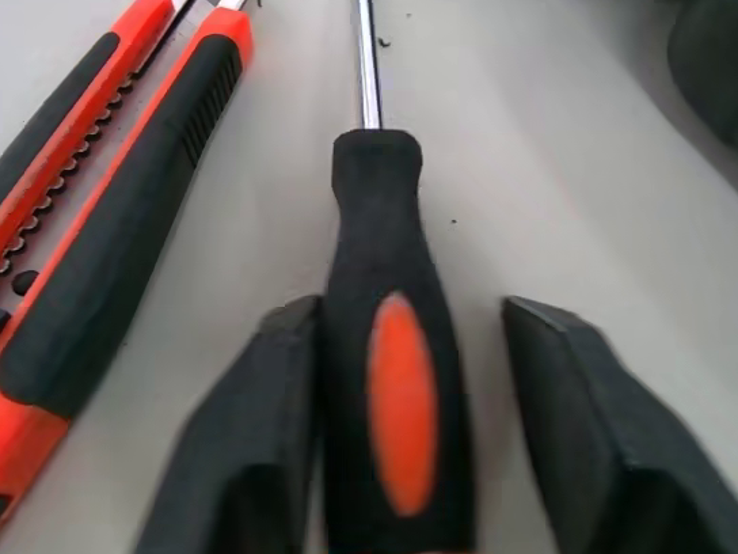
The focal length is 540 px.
i need the depth for the spot at pixel column 689, row 30
Roughly is fine.
=> 5 in.
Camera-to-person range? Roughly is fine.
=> Not visible.
At which pixel can you see a utility knife, and how far away, in inches?
=> column 86, row 272, 3 in
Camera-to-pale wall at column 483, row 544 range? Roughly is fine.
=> Can't see any pale wall.
